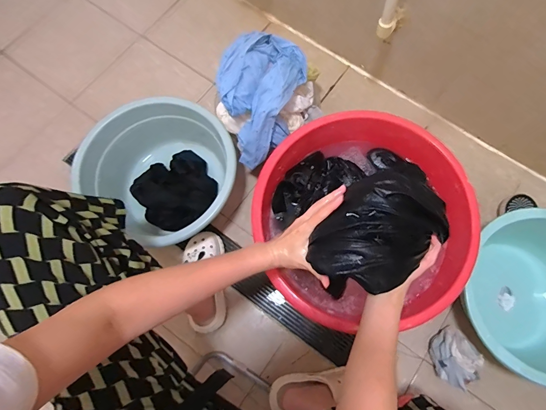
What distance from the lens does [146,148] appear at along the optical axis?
0.95m

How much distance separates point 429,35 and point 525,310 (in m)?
0.74

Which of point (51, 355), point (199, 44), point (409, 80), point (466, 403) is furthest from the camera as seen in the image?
point (199, 44)

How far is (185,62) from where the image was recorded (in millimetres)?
1145

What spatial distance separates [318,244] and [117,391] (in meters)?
0.36

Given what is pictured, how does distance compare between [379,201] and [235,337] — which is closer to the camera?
[379,201]

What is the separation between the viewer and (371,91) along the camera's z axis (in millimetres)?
1002

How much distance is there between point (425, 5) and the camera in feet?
2.38

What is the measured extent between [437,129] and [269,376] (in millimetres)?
860

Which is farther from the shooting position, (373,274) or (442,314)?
(442,314)

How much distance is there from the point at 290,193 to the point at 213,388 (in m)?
0.45

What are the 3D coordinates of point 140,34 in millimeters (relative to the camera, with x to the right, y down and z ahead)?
(-444, -577, 1139)

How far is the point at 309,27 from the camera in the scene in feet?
3.45

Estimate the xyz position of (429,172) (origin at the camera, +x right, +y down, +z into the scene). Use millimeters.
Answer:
(393, -81, 755)

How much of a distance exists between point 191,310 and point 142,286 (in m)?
0.40

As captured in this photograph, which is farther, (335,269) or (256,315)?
(256,315)

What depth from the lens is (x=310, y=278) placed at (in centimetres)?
75.7

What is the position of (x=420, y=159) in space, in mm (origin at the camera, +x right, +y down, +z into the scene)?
(370, -113, 755)

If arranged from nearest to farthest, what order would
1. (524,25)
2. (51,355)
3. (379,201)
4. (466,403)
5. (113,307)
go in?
(51,355) → (113,307) → (379,201) → (524,25) → (466,403)

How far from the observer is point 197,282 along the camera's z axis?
1.492 feet

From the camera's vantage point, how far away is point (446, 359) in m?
0.71

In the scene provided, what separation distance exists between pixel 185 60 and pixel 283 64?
54.4cm

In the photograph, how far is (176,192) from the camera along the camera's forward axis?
921mm
